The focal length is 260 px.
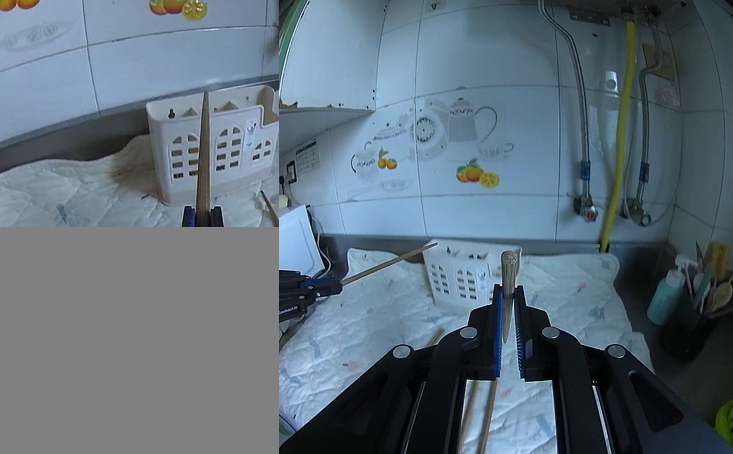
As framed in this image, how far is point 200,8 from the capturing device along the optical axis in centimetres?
40.3

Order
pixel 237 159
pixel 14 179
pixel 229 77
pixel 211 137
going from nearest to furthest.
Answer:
pixel 211 137 → pixel 237 159 → pixel 14 179 → pixel 229 77

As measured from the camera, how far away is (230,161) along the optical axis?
0.34 meters

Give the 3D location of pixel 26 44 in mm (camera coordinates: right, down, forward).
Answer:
(-171, -104, 352)

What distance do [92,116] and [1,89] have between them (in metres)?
0.16

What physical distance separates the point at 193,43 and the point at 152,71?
0.09 metres

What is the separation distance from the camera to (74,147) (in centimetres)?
41.1

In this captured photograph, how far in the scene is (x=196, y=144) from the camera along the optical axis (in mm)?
319

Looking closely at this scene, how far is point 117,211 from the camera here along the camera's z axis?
1.212 feet

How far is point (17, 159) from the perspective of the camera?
389mm

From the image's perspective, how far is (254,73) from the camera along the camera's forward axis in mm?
485

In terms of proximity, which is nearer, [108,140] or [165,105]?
[165,105]

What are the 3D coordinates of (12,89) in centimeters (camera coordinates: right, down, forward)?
(-20.1, -4.2, 37.0)

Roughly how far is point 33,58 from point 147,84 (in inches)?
7.62

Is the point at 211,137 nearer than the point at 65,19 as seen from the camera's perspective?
Yes

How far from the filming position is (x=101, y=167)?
0.41 meters

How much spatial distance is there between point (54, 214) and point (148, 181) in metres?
0.17

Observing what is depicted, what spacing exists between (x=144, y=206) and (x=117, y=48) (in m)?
0.24

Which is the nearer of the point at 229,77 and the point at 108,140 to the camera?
the point at 108,140

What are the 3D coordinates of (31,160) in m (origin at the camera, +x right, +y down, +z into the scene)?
(-0.181, 0.070, 0.396)

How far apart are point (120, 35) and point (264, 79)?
12.05 inches

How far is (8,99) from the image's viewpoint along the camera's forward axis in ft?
1.23

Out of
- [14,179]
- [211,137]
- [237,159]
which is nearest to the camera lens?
[211,137]
